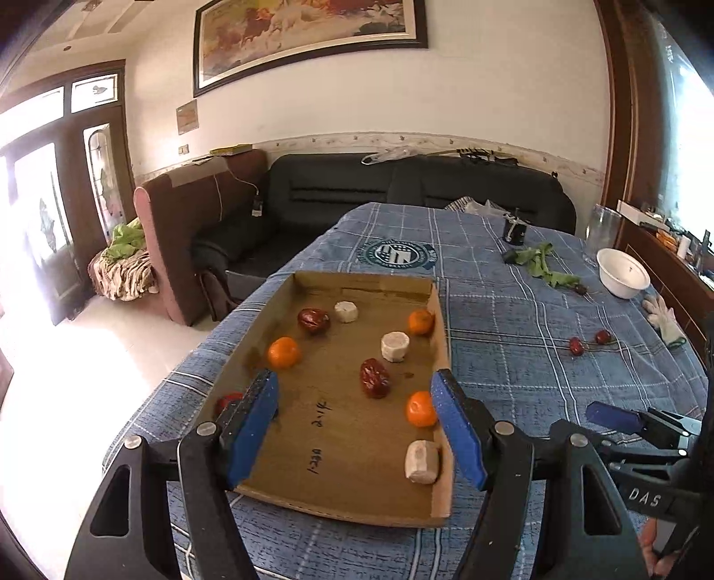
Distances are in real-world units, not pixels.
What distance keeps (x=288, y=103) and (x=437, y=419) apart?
2020 millimetres

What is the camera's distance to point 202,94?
1560mm

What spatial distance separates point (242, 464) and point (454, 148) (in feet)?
5.671

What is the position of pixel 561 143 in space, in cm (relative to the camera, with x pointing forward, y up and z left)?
(110.0, 94.5, -124.2)

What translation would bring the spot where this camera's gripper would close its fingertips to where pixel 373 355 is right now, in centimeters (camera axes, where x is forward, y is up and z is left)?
(17.0, -2.7, -2.0)

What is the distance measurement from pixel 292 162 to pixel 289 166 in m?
0.036

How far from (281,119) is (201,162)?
2.248 feet

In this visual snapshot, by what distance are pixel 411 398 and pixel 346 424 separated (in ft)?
0.207

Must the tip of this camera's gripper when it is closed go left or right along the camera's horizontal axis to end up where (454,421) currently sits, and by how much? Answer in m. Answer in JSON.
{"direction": "right", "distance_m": 0.035}

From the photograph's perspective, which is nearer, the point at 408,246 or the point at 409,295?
the point at 409,295

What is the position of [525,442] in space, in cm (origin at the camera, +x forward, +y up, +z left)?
(6.3, -4.3, -5.1)

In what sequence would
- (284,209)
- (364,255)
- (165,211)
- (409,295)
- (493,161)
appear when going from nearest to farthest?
(409,295), (364,255), (165,211), (493,161), (284,209)

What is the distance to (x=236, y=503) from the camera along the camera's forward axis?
6.14 inches

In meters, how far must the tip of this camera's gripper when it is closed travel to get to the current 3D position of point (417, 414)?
0.117

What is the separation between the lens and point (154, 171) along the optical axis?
2134 mm

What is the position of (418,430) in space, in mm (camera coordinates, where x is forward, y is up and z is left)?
(222, -117, -56)

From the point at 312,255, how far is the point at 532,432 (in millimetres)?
448

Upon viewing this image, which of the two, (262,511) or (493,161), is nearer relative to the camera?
(262,511)

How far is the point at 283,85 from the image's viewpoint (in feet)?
4.674

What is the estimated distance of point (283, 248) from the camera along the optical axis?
1.433 metres

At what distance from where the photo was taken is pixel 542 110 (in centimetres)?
104.4

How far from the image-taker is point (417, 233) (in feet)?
2.021

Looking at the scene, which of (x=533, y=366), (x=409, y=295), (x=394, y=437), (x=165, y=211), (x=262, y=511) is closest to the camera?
(x=262, y=511)

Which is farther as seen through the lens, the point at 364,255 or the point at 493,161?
the point at 493,161

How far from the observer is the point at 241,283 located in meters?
1.280

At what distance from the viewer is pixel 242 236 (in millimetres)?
1386

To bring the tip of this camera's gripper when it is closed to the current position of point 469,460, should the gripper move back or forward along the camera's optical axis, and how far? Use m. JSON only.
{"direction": "back", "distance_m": 0.062}
